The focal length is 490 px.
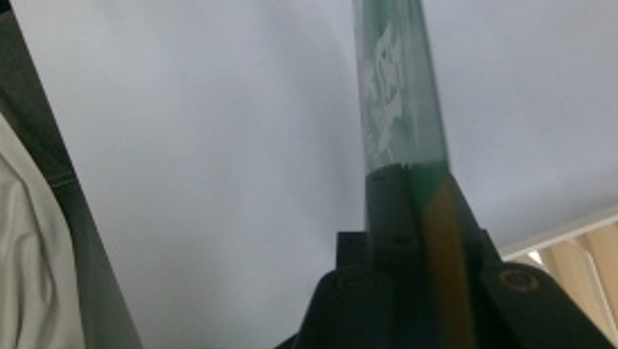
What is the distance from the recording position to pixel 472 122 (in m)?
0.317

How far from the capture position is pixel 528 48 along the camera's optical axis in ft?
1.005

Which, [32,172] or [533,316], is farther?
[32,172]

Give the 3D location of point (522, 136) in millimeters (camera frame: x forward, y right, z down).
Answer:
(312, 141, -25)

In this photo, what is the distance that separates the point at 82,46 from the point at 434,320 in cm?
35.8

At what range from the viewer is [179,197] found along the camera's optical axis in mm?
362

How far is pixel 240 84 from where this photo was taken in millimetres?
346

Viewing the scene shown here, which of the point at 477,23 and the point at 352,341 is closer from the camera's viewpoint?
the point at 352,341

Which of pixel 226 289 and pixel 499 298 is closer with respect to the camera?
pixel 499 298

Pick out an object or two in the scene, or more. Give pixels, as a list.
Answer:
- pouch (393, 75)

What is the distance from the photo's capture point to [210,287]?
0.364 metres

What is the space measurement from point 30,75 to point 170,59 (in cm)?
21.7

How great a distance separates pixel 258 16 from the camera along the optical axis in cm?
33.9

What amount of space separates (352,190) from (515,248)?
0.113 meters

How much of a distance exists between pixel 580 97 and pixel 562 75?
19 millimetres

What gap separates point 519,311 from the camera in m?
0.063

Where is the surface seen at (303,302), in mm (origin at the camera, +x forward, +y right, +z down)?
(351, -3, 91)

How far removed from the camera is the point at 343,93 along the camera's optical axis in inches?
13.07
